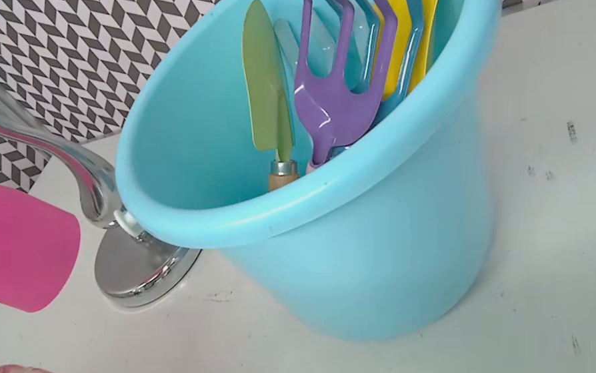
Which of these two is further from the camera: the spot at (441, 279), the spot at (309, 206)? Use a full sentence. As for the spot at (441, 279) and the spot at (309, 206), the farther away is the spot at (441, 279).
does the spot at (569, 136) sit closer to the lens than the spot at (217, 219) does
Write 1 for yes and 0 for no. 0
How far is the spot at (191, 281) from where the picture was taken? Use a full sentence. The spot at (191, 281) sits 16.5 inches from the camera.
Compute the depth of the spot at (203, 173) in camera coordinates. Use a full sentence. Seen from the camera, the spot at (203, 173) lies at a depth of 12.2 inches.
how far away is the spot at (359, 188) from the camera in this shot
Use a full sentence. The camera depth at the spot at (359, 188) is 6.6 inches.
